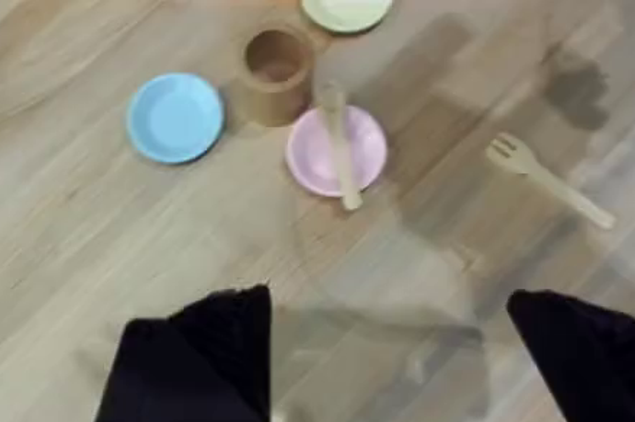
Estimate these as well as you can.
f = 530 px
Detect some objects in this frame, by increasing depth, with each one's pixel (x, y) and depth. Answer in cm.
- brown cup: [274, 88]; 38.7 cm
- wooden utensil: [331, 103]; 42.6 cm
- wooden utensil: [506, 151]; 42.9 cm
- pink plate: [308, 155]; 43.1 cm
- blue plate: [174, 117]; 44.2 cm

